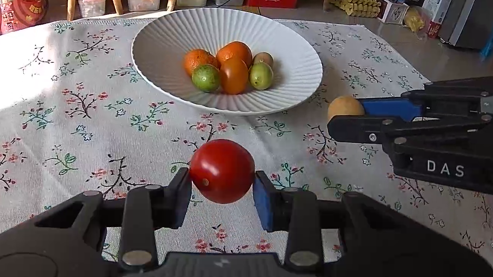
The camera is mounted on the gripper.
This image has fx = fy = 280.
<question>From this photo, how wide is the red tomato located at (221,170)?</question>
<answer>34 millimetres</answer>
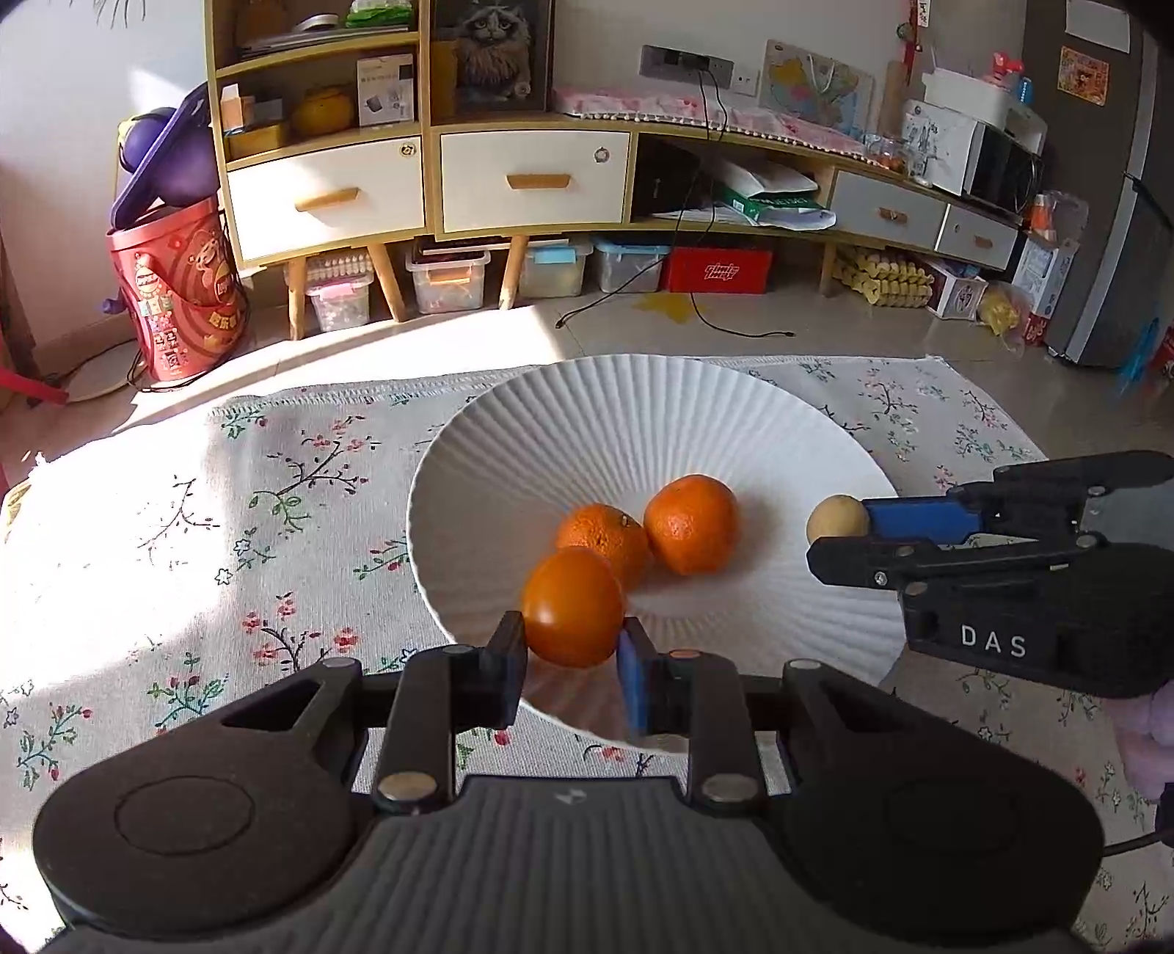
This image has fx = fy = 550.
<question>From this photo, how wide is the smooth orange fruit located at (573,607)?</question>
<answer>29 millimetres</answer>
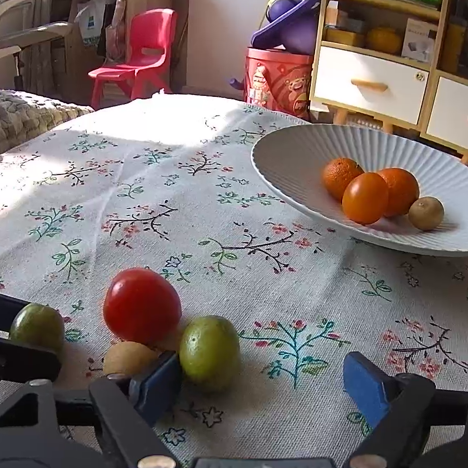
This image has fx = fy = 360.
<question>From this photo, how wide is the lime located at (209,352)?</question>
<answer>25 millimetres</answer>
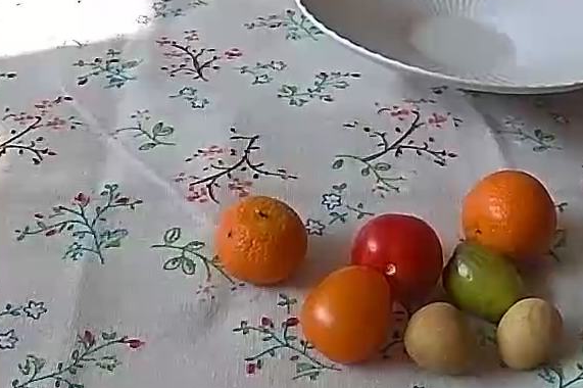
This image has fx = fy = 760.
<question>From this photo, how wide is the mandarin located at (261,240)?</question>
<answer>38 millimetres</answer>
